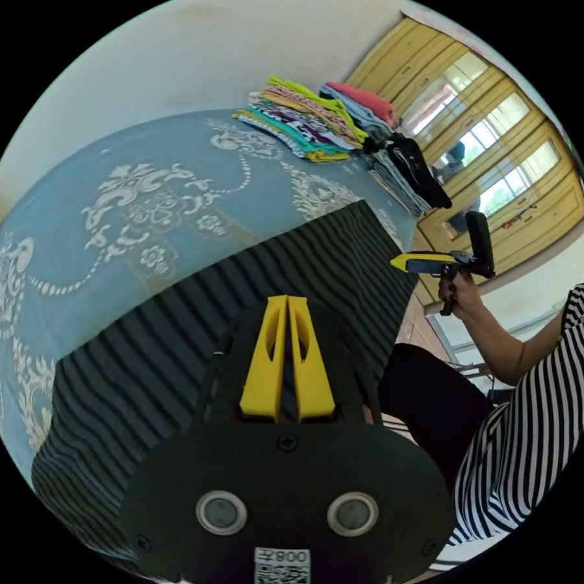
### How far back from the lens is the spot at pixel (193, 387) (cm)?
14.4 centimeters

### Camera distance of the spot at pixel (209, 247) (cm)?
24.5 centimeters

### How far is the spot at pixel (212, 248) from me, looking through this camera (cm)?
24.6 centimeters

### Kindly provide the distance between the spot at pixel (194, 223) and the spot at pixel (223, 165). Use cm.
19.1 centimeters

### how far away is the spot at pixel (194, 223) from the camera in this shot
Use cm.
24.9 centimeters

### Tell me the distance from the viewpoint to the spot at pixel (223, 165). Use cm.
33.0 centimeters

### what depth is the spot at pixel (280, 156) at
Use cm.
43.3 centimeters

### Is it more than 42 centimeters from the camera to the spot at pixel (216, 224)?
nope

